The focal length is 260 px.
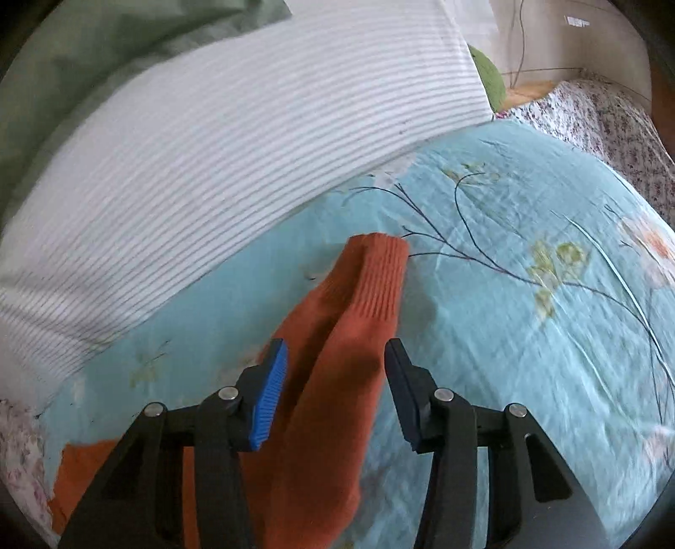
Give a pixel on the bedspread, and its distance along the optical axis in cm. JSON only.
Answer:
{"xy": [527, 296], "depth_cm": 12.9}

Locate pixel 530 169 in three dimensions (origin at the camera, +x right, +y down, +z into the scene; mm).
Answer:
(189, -106, 182)

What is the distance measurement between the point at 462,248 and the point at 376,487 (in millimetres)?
161

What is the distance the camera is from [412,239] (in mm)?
184

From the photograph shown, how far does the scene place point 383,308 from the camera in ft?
0.478

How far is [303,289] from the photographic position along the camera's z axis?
199 mm

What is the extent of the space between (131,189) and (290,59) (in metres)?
0.204

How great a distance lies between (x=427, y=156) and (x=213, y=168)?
0.707 feet

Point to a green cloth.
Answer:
(85, 55)

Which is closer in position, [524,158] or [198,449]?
[198,449]

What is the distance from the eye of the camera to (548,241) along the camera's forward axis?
0.460ft

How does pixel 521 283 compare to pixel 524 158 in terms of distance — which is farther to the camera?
pixel 524 158

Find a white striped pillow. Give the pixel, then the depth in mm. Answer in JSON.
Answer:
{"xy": [236, 139], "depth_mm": 211}

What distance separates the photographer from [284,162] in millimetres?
238

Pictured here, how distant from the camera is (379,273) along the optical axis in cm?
15.9

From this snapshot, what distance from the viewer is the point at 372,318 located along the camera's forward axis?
0.142 metres

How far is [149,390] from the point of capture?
0.204m

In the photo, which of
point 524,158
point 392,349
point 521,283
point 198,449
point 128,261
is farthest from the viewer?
point 128,261

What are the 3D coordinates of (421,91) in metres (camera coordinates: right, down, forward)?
(0.100, -0.215, 0.229)

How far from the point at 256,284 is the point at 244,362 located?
7.1 centimetres
